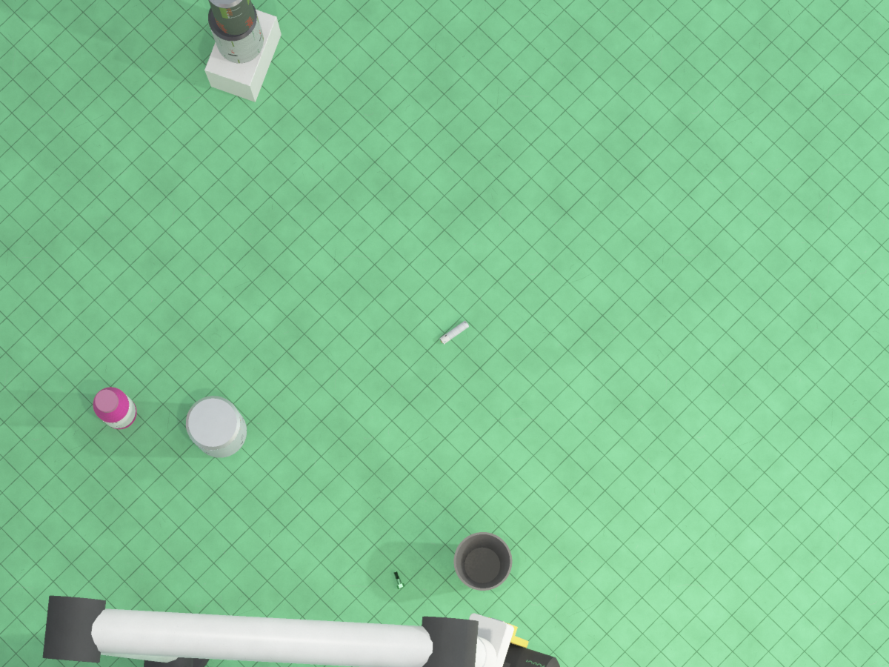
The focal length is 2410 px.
### Looking at this photo, what's the depth of the spot at (304, 472), in feet?
The distance from the camera to the spot at (304, 472) is 11.0ft.

### i need the depth for the bottle at (115, 407)
I need it in feet.
Along the camera's viewing axis, the bottle at (115, 407) is 10.7ft out.

### Tell me the distance from the camera to the can at (216, 426). I need it in feet.
Looking through the camera, the can at (216, 426) is about 10.7ft away.

### The spot at (546, 622) is less than 5ft from camera, true? Return a boolean.
false

### Let me check the distance from the cup at (482, 561) to the can at (216, 426). I need it in feet.
The vector from the cup at (482, 561) to the can at (216, 426) has a length of 1.4ft.

